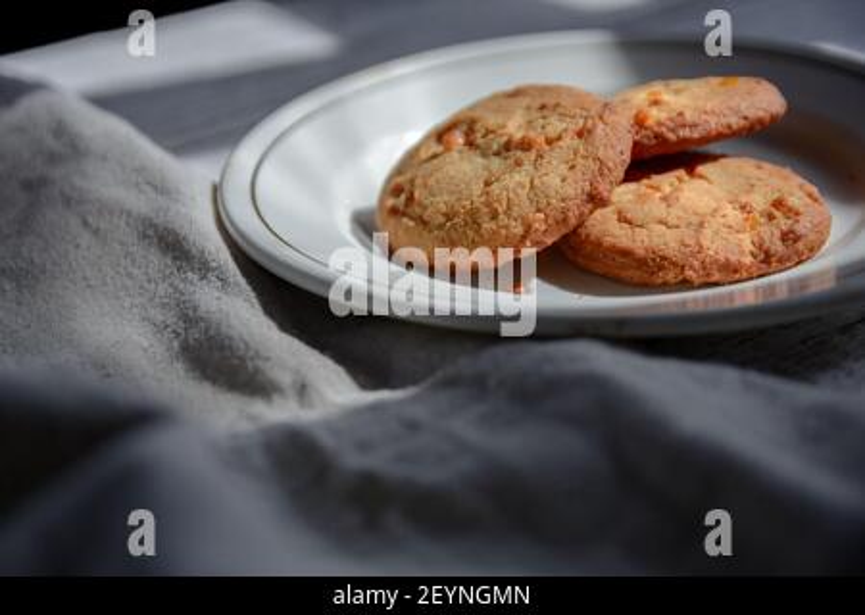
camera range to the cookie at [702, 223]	454 mm
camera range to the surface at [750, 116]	479 mm
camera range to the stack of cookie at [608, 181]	458 mm
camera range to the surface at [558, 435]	368 mm
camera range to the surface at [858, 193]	496 mm
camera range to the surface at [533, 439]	368 mm
